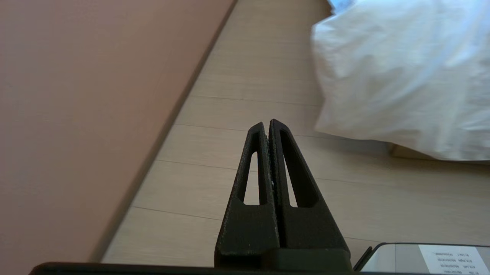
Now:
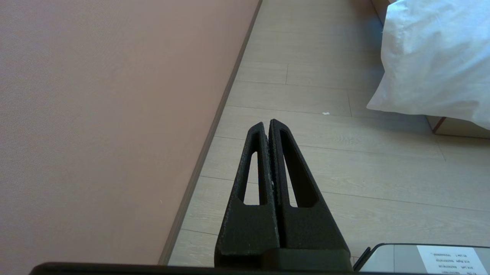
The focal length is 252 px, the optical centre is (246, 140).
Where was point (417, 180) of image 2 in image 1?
[366, 211]
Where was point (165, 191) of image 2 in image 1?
[65, 236]
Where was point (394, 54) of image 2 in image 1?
[328, 77]
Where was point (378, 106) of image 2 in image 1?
[324, 130]
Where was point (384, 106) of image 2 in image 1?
[330, 130]
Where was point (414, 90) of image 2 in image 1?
[355, 115]
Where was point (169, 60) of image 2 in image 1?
[58, 91]
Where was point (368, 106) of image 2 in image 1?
[316, 128]
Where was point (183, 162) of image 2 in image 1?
[99, 197]
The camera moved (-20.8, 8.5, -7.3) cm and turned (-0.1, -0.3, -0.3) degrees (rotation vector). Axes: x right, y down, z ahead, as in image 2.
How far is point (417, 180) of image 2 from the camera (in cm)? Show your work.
Match in image 1: (366, 211)
Lens distortion: small
With the camera's turn undone = (366, 211) rotated by (0.1, 0.3, 0.3) degrees = (367, 211)
Parallax in x = 367 − 417 = -50 px
Pixels from centre = 367 − 246 = 121 px
Depth = (focal length × move right − pixels from centre × move ahead) ÷ parallax = (252 × (-20.8) − 121 × (-7.3)) ÷ (-50) = (-5241.6 − (-883.3)) ÷ (-50) = -4358.3 ÷ (-50) = 87.2 cm
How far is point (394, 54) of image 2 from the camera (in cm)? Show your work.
Match in image 1: (328, 77)
Lens distortion: small
With the camera's turn undone = (328, 77) rotated by (0.1, 0.3, 0.3) degrees = (330, 77)
Parallax in x = 330 − 394 = -64 px
Pixels from centre = 330 − 246 = 84 px
Depth = (focal length × move right − pixels from centre × move ahead) ÷ parallax = (252 × (-20.8) − 84 × (-7.3)) ÷ (-64) = (-5241.6 − (-613.2)) ÷ (-64) = -4628.4 ÷ (-64) = 72.3 cm
